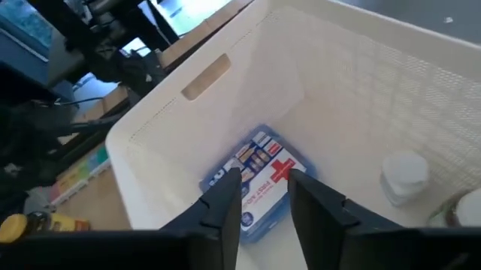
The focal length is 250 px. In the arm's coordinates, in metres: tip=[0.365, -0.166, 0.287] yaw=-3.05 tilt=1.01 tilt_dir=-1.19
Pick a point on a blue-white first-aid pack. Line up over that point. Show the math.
Blue-white first-aid pack: pixel (264, 157)
Going straight down, the gripper lands at: (340, 257)
Error right in the image: about -0.080 m
Error up in the image: about 0.144 m
Image right, in the arm's axes = (cos(yaw), sin(yaw)) = (cos(-3.05), sin(-3.05)) = (-0.996, -0.091)
Image up, in the arm's axes = (-sin(yaw), cos(yaw)) = (0.091, -0.996)
Move = error right * image right + error up * image up = -0.080 * (-0.996, -0.091) + 0.144 * (0.091, -0.996) = (0.093, -0.136) m
Goal = tip + move = (0.365, -0.166) + (0.093, -0.136) = (0.458, -0.302) m
Distance to move = sqrt(0.093^2 + (-0.136)^2) = 0.165 m
Lined up before moving (within 0.02 m)? 0.165 >= 0.02, so no
